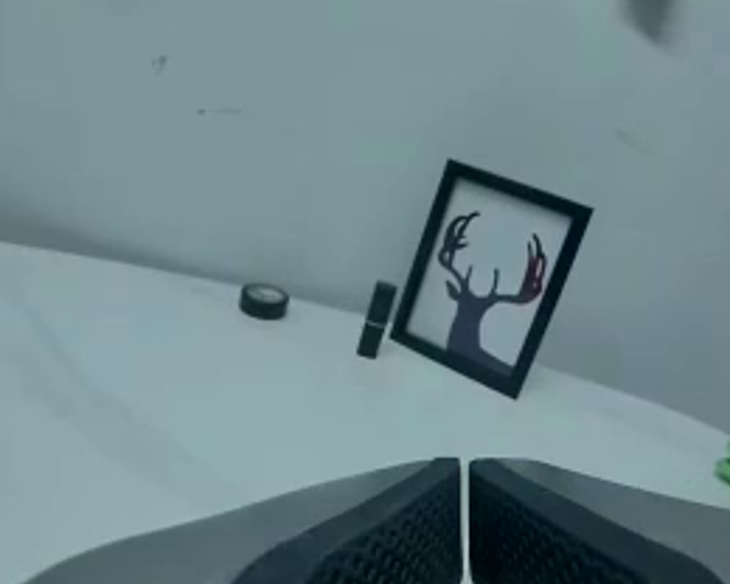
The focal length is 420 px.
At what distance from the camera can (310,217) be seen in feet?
1.58

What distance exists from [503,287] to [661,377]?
0.53 m

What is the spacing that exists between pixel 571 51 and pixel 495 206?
26.2 centimetres

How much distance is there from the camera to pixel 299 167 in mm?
459

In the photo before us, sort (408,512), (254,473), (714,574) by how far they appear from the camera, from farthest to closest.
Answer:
(254,473), (408,512), (714,574)

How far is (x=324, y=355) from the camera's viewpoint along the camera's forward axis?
1.321 feet

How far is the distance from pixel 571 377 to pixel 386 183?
0.33m

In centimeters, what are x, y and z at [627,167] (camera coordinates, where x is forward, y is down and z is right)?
(51.0, -17.6, 36.8)

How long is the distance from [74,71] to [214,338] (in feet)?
1.05

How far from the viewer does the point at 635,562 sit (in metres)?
0.06

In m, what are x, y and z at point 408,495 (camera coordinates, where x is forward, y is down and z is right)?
(0.089, 0.045, 0.008)

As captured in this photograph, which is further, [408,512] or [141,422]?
[141,422]

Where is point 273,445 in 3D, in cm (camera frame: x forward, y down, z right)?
(28.3, 10.2, -6.2)

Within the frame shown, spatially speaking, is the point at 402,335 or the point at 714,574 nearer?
the point at 714,574

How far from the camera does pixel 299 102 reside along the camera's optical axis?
434 mm

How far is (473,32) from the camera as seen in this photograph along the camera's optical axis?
423 mm

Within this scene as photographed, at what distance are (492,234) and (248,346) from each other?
249 millimetres

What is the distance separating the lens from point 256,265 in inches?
19.35

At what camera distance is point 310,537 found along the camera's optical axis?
2.93 inches

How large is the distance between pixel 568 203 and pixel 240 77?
357 mm

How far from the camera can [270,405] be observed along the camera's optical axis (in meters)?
0.32

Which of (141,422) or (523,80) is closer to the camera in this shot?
(141,422)

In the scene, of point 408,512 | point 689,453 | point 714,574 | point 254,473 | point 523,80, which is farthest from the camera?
point 523,80
